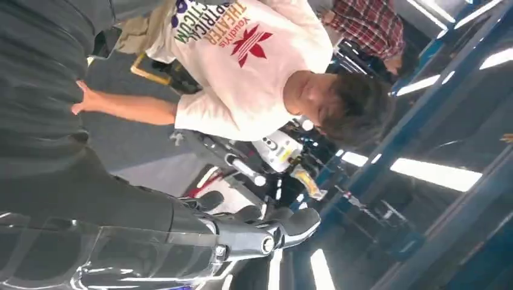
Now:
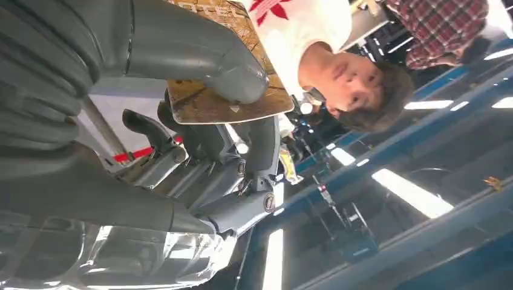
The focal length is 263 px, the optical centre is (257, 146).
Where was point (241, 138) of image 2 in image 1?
[256, 170]
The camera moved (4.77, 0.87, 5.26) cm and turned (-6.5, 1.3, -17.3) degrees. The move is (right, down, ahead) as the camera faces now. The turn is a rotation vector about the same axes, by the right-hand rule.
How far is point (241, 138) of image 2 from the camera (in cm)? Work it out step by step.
In image 1: (256, 170)
Lens distortion: small
Without the rotation = (256, 170) rotated by (6.5, -1.3, 17.3) degrees = (248, 138)
Disparity in x = 248 - 241 = 7 px, too small to triangulate
Depth ~ 203.0 cm
